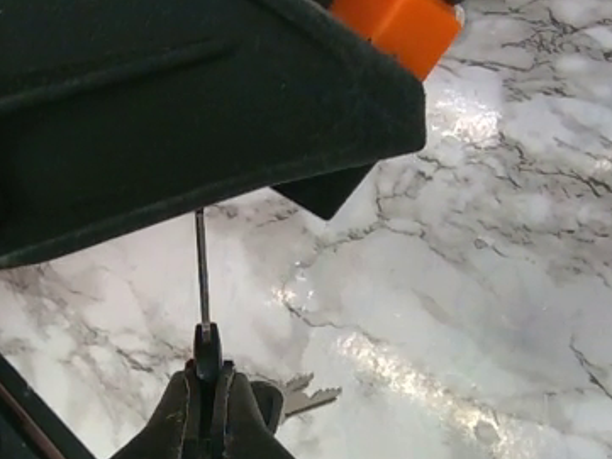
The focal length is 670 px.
> What depth would a depth sensor at the camera report for point (124, 280) (centimeters)? Format: JSON
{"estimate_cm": 37.4}
> What depth would a depth sensor at the camera report for the key at (202, 336) (centimeters)? Format: JSON
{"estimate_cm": 14.3}
> What depth would a depth sensor at the camera report for point (117, 434) (centimeters)? Format: JSON
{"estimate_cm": 36.6}
